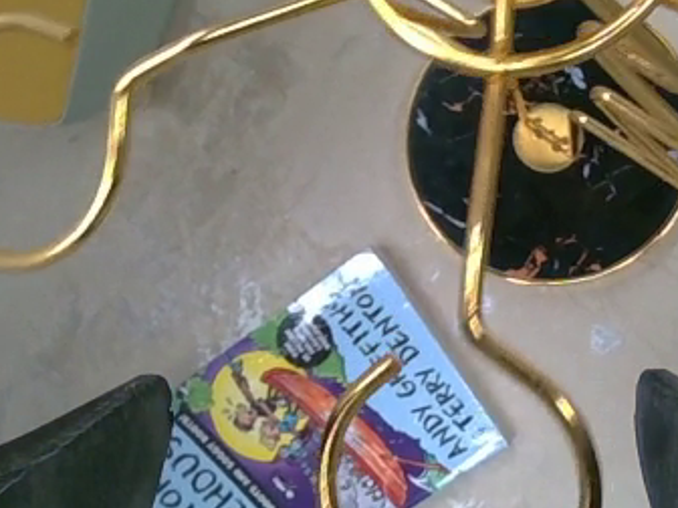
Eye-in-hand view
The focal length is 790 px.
Operator: What is the Euclidean distance between the surface at <400, 158> and the surface at <85, 275>? Tell me briefly.
Robot: Straight line: 21.0 cm.
Operator: Tell me which of the surface at <69, 156> and the surface at <81, 51> is more distant from the lens. Tell me briefly.
Robot: My answer is the surface at <69, 156>.
Operator: Find the real distance, not the image one, between the surface at <81, 51> and the surface at <55, 406>. Tell me briefly.
Robot: 22.9 cm or so.
Operator: Estimate how far from the lens the surface at <55, 406> is. Tell me briefly.
Robot: 51.2 cm.
Operator: Need depth of the surface at <85, 275> from the camera. Tell me briefly.
Robot: The surface at <85, 275> sits about 50.6 cm away.
Operator: If I'm looking through this camera, how far away is the surface at <479, 412>? Tell me briefly.
Robot: The depth is 41.1 cm.
Operator: i need the depth for the surface at <551, 222>
Tell me briefly.
Robot: The camera is 40.1 cm from the surface at <551, 222>.
Operator: Work out how far the surface at <400, 158> is from the camera's viewpoint. Tell me briefly.
Robot: The depth is 44.7 cm.
